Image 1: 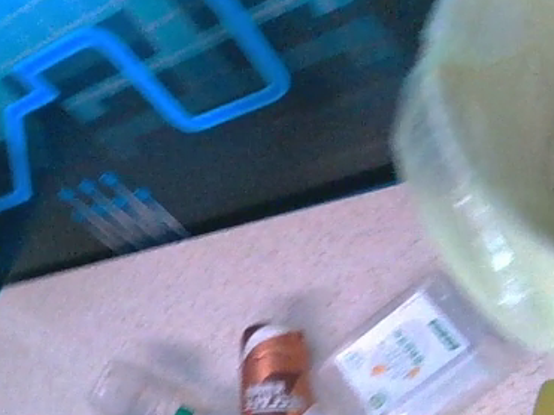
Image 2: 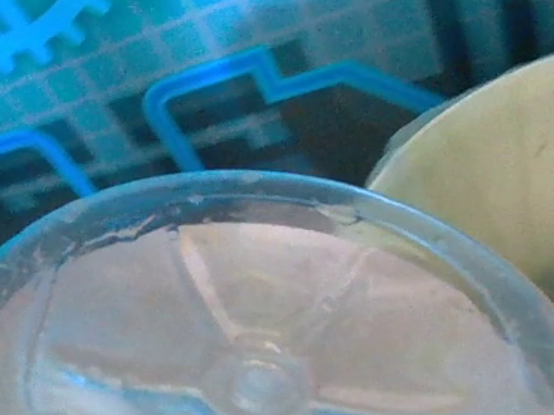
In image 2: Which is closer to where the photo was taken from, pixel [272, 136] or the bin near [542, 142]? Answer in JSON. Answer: {"value": "bin near [542, 142]"}
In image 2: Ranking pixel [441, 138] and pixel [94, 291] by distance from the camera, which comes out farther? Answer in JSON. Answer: {"value": "pixel [441, 138]"}
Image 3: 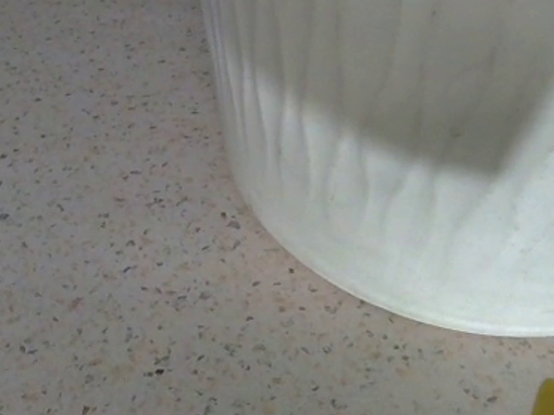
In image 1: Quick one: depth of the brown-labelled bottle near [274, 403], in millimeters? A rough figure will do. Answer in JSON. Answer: {"value_mm": 474}
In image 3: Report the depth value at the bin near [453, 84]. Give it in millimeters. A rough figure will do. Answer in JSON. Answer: {"value_mm": 126}
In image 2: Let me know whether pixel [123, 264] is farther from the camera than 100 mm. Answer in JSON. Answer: {"value": false}
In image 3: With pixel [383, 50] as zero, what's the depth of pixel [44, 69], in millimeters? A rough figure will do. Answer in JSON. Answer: {"value_mm": 182}
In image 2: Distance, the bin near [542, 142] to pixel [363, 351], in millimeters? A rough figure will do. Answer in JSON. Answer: {"value_mm": 283}
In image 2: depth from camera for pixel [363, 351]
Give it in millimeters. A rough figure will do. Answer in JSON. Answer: {"value_mm": 76}
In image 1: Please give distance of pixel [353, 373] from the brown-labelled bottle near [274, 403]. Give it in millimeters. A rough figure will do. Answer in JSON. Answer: {"value_mm": 70}
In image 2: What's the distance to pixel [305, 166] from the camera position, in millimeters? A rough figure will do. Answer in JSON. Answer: {"value_mm": 508}
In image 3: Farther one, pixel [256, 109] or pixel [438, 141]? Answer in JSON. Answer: {"value": "pixel [256, 109]"}
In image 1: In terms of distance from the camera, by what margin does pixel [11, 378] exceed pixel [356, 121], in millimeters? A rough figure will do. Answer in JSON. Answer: {"value_mm": 191}
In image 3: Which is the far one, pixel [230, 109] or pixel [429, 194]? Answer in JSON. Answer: {"value": "pixel [230, 109]"}
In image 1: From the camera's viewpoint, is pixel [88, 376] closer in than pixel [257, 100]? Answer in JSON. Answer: {"value": false}
